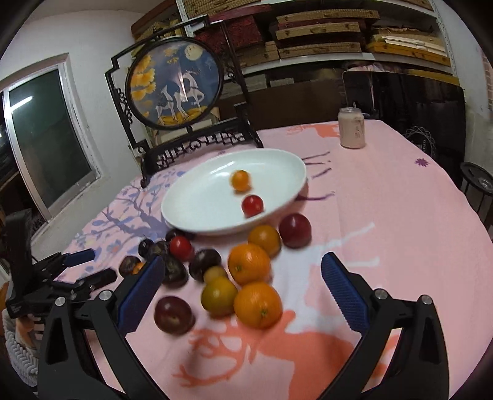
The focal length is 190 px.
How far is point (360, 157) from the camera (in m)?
0.33
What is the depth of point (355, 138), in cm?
35.7
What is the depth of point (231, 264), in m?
0.17
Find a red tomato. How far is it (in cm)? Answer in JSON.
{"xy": [252, 204], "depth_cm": 24.7}
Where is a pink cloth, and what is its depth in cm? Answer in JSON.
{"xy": [380, 204], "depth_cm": 20.9}
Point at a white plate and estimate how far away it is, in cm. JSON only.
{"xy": [202, 203], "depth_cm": 33.2}
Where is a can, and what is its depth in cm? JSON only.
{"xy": [351, 120], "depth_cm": 33.6}
